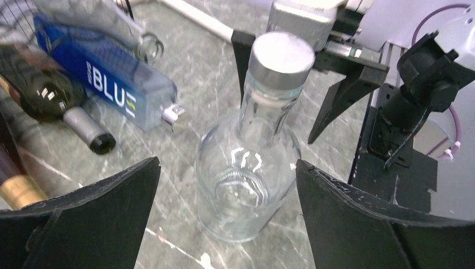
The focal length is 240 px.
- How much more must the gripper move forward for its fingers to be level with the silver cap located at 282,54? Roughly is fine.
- Roughly 3cm.
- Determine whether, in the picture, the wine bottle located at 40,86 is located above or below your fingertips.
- Above.
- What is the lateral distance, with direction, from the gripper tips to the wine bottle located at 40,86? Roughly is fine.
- Left by 24cm.
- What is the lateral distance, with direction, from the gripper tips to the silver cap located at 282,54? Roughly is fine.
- Right by 3cm.
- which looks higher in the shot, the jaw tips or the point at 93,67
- The point at 93,67.
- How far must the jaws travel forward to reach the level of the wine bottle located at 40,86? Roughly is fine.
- Roughly 16cm.
